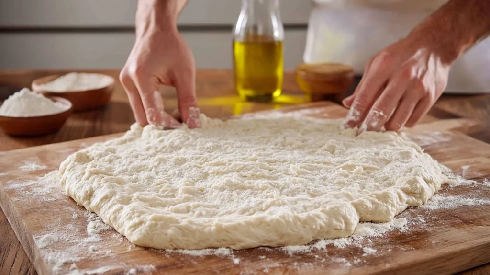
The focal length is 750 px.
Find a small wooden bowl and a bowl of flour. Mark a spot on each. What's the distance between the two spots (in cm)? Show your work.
Small wooden bowl: at (77, 96), depth: about 112.7 cm
Bowl of flour: at (77, 88), depth: about 118.0 cm
Offset in the image plane: about 1.9 cm
Depth offset = 118.0 - 112.7 = 5.3 cm
Straight-line distance = sqrt(offset in the image plane^2 + depth offset^2) = sqrt(1.9^2 + 5.3^2) = 5.6 cm
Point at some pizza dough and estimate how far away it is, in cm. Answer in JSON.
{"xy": [248, 183], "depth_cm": 81.4}
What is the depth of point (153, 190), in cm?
81.1
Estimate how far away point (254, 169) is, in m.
0.84
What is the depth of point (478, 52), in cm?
122.1
